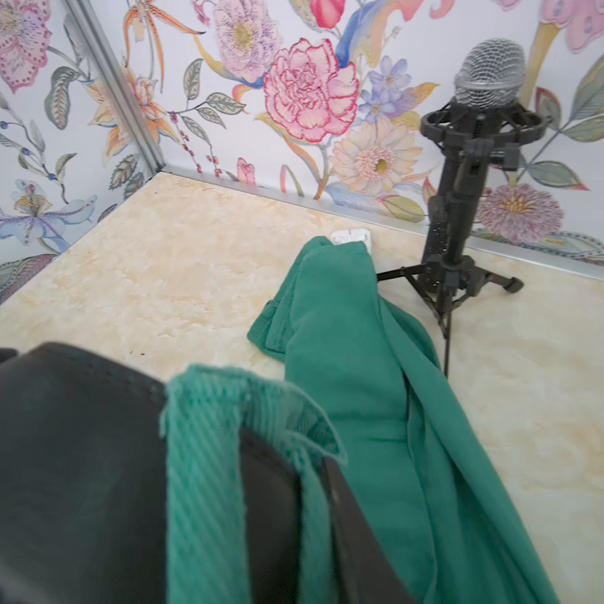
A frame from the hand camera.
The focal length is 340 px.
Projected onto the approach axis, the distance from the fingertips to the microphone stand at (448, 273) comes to 22.9 centimeters.
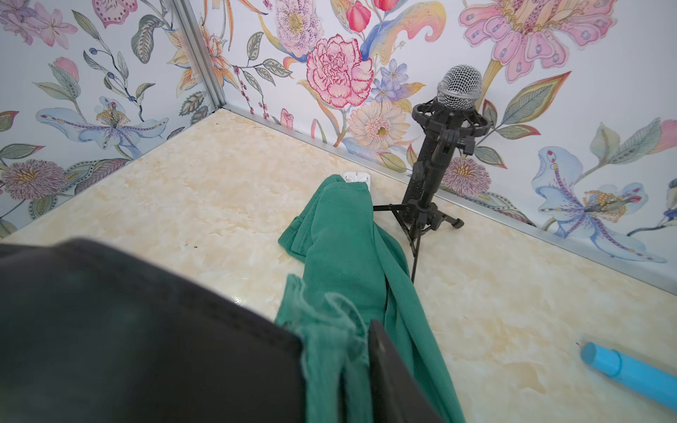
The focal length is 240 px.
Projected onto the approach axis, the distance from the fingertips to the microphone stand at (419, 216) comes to 22.9 centimeters.
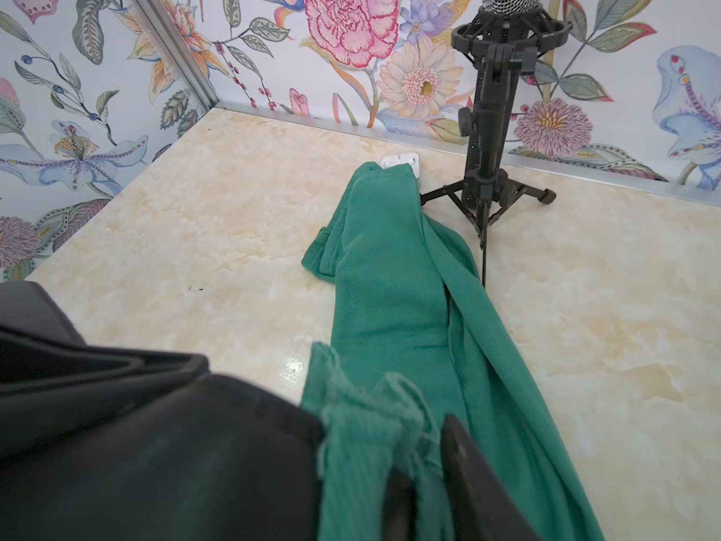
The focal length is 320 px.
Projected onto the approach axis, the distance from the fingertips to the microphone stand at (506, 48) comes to 19.8 centimeters.
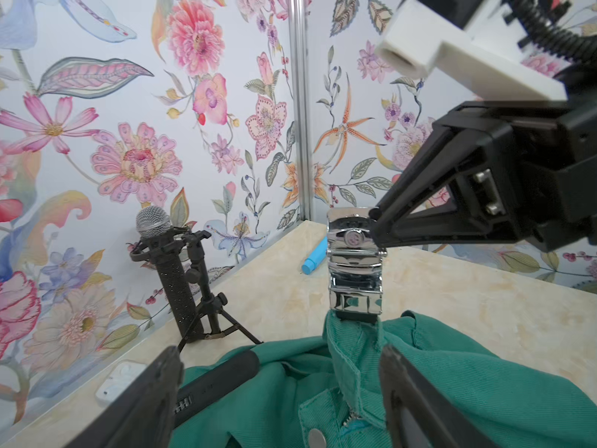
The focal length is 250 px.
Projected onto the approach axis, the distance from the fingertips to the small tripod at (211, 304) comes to 24.4 centimeters.
